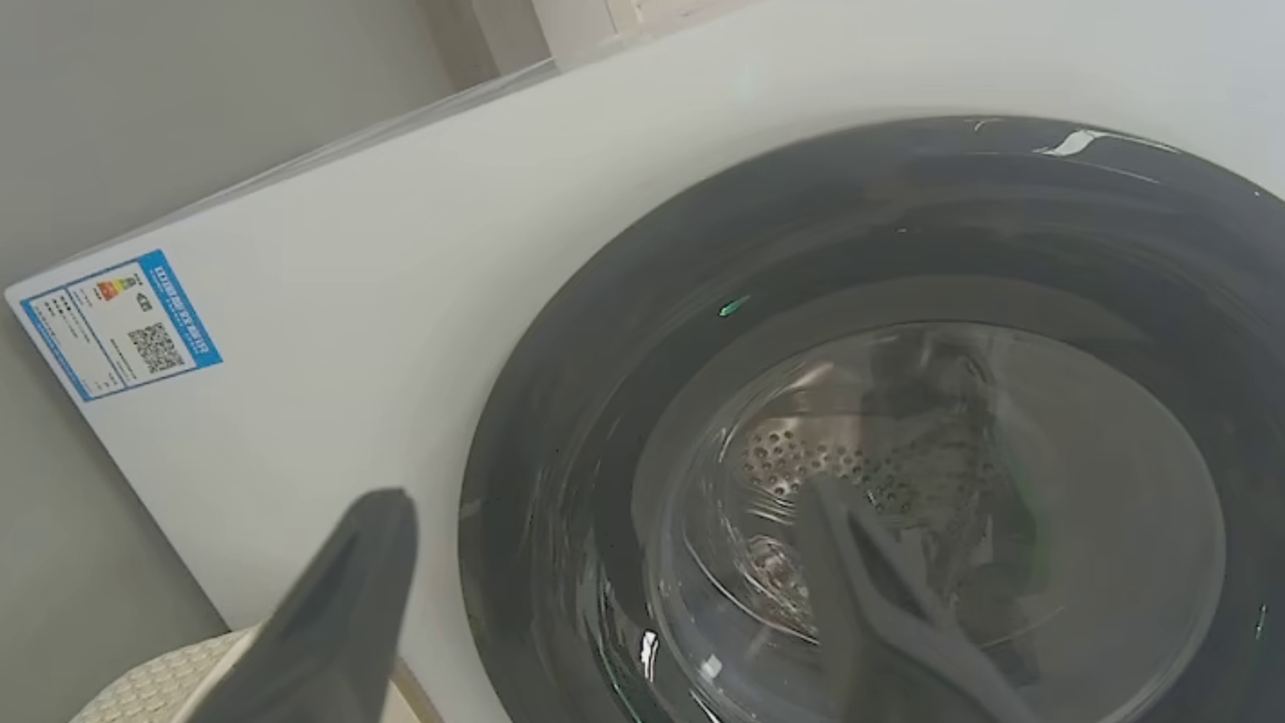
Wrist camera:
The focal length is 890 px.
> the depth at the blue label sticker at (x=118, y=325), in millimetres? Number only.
488
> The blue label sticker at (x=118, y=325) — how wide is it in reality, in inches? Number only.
2.6
